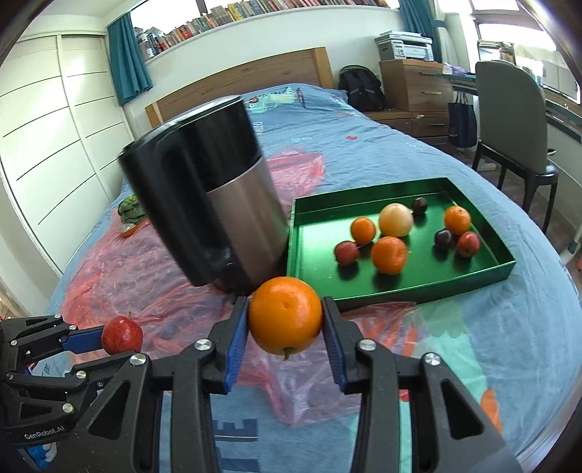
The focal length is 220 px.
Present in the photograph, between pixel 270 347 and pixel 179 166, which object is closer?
pixel 270 347

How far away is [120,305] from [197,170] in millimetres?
329

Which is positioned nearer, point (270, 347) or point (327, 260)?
point (270, 347)

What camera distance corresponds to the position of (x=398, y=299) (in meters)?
0.209

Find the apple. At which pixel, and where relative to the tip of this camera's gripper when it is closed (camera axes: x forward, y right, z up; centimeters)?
(121, 334), offset (-2.0, -10.7, -2.3)

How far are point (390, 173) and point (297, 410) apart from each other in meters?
0.458

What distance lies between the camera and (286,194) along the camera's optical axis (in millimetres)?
421

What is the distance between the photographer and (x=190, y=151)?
0.176 m

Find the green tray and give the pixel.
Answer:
(502, 267)

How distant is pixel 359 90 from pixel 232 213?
1.662 m

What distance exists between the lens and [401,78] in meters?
1.130

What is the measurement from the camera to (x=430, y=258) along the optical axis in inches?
9.79

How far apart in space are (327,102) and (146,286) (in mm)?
1340

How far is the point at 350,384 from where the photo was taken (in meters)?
0.065

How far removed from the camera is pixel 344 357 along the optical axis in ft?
0.242

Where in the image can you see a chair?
(509, 120)

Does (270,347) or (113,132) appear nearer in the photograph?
(270,347)

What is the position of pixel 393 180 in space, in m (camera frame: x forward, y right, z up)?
(0.405, 0.223, 0.129)

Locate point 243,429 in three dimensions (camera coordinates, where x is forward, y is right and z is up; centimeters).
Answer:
(15.9, -3.9, -17.9)

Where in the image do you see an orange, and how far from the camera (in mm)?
(286, 314), 99 mm

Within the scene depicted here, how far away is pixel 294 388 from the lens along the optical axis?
174 millimetres

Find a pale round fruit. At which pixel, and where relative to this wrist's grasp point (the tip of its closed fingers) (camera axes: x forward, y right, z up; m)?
(395, 219), offset (0.147, 0.150, 0.070)
